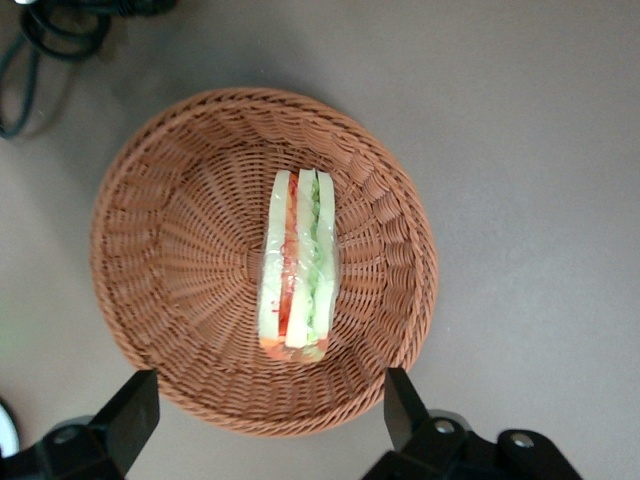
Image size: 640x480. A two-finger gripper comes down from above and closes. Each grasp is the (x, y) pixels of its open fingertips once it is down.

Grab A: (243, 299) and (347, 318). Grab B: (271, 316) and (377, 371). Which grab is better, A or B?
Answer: A

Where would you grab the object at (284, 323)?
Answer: [[243, 279], [349, 334]]

